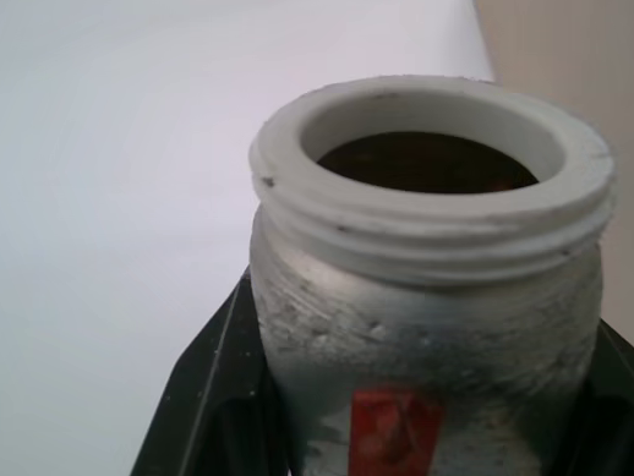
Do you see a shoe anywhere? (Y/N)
N.
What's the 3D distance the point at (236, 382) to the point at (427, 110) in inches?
1.7 in.
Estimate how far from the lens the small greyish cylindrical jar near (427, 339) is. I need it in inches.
2.1 in.
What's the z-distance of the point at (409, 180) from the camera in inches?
2.8 in.
